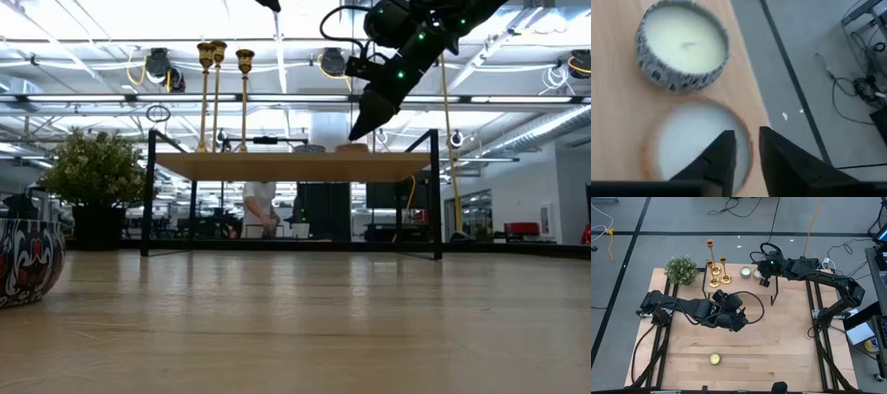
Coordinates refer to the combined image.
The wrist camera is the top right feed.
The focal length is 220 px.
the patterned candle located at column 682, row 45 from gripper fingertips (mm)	72
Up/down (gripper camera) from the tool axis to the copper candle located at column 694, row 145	down
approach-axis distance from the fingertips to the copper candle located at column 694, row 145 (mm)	33
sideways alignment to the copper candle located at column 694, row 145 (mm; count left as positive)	32
